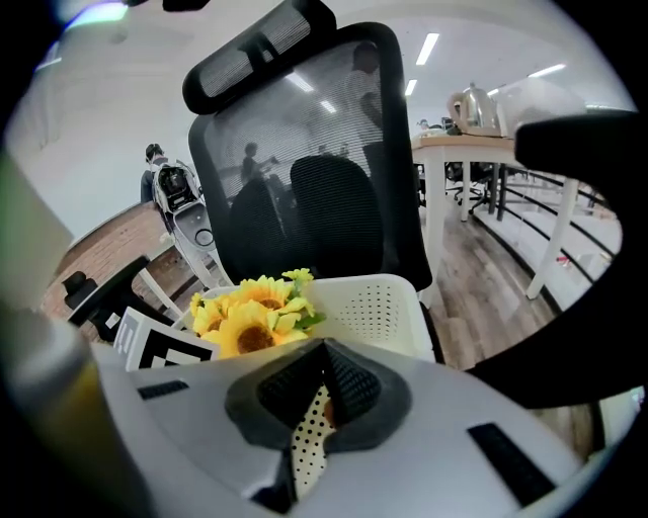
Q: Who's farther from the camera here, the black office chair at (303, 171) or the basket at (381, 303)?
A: The black office chair.
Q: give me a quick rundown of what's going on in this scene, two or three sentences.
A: this is a wide-angle view of an indoor space that looks like an office or lab, with a gripper in the foreground. a white basket with yellow artificial-looking sunflowers by it sits on a black mesh-backed chair, next to a black and white marker. there are white-legged tables on the right, and a person is in the background on the left.
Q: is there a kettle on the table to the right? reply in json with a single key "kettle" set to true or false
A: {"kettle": true}
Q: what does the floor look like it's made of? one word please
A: wood
